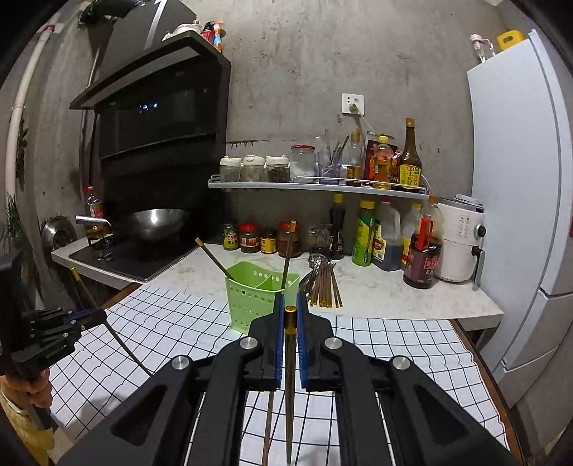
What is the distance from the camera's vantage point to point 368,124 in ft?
2.36

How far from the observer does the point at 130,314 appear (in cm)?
43.6

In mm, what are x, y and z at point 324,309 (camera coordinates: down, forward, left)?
(162, 541, -90)

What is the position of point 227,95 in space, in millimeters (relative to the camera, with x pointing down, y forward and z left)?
(-634, 757, 261)

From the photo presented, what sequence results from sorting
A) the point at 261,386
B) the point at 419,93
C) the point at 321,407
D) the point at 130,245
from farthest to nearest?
the point at 130,245, the point at 419,93, the point at 321,407, the point at 261,386

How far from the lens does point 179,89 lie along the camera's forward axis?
0.71 m

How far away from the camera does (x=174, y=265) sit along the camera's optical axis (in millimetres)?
750

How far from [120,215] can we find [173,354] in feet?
3.55

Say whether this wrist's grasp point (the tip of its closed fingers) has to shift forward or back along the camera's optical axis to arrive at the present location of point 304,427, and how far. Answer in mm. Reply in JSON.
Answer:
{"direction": "forward", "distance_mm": 109}

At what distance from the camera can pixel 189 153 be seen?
2.717 ft

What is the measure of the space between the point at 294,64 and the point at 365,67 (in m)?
0.29

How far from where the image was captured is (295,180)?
73.0 centimetres

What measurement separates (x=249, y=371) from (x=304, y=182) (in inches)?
27.97

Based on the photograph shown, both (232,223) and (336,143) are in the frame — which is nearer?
(336,143)

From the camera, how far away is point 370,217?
29.47 inches

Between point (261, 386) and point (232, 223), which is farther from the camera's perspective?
point (232, 223)

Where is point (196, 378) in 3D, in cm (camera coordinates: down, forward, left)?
(4.6, 6.1, 3.2)

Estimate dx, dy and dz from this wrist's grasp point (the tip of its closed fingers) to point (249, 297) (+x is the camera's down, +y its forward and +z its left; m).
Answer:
(0.062, 0.273, 0.076)

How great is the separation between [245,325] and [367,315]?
29.7 cm

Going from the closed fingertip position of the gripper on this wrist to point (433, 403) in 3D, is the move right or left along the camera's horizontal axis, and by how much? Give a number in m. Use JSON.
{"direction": "right", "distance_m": 0.042}

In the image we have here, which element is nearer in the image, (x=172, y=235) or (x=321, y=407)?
(x=321, y=407)

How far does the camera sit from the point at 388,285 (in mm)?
655

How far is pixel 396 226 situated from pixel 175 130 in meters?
0.99

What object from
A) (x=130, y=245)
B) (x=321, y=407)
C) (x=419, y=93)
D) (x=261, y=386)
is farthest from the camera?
(x=130, y=245)

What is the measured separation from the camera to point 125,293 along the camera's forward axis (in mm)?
533

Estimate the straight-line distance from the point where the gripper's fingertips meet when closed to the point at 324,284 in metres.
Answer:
0.54

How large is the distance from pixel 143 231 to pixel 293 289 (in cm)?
63.8
